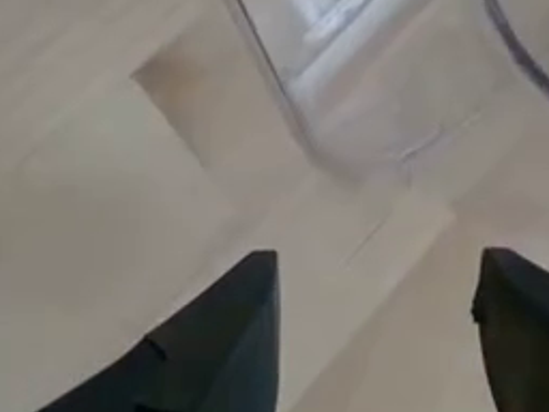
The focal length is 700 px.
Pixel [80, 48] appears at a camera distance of 15.5cm.
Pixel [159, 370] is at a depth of 7.1cm.
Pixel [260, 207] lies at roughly 18.2cm from the camera.
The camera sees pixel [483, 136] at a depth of 21.7cm.
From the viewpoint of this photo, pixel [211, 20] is 16.9cm away.
